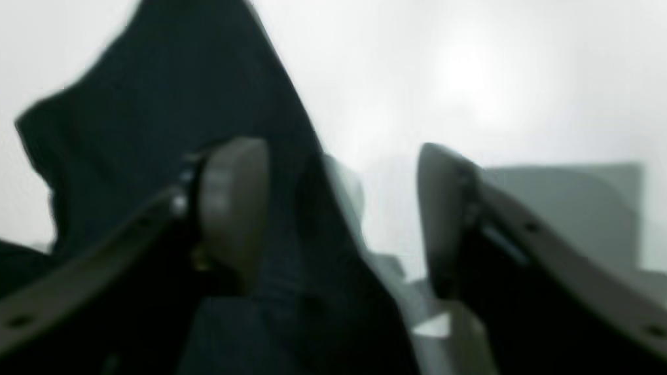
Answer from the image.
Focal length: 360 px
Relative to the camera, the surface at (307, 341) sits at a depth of 147 mm.
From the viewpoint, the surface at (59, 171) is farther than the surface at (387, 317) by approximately 70 mm.
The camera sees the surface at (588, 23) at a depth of 110 mm.
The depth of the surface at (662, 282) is 106 mm.
